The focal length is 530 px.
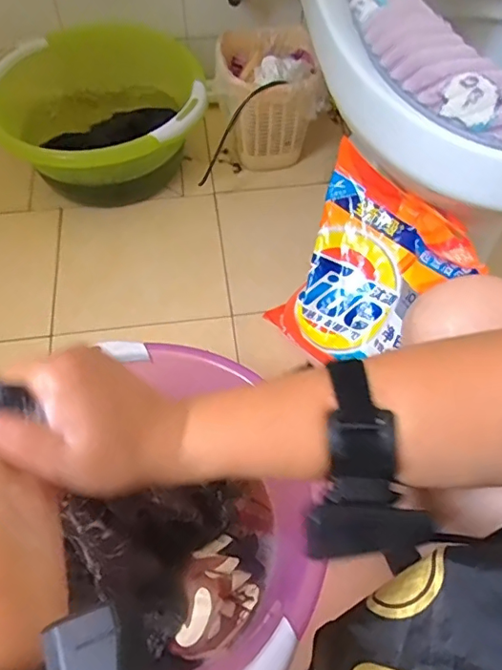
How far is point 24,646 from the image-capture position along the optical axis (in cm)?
20.6

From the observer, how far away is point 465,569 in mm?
245

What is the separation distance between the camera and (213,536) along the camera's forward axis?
61.6 centimetres

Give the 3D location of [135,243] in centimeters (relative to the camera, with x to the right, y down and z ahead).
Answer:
(-21.7, -17.2, 100.4)

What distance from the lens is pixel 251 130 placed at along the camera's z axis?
3.367 feet

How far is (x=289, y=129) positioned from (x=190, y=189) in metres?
0.234

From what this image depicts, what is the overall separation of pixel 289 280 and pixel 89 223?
0.411 metres

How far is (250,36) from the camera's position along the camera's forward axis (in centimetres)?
106.1

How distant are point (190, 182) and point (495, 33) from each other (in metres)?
0.602

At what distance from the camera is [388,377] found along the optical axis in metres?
0.290

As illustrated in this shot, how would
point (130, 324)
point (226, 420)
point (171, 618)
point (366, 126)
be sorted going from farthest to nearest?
point (130, 324), point (366, 126), point (171, 618), point (226, 420)

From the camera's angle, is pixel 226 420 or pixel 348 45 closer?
pixel 226 420

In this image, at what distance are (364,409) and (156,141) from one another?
2.517 feet

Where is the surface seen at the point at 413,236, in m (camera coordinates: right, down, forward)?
(0.218, -0.133, 0.714)

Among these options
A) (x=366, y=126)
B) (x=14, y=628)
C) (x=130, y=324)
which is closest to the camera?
(x=14, y=628)

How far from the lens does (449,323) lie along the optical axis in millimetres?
361

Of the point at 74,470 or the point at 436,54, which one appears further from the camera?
the point at 436,54

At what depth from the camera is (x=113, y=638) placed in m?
0.194

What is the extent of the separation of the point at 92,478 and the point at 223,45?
3.399 feet

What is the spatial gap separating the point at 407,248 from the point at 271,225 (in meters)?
0.351

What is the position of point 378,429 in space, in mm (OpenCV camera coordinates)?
(67, 49, 279)

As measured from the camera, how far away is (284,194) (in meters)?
1.066

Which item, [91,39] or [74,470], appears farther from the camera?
[91,39]
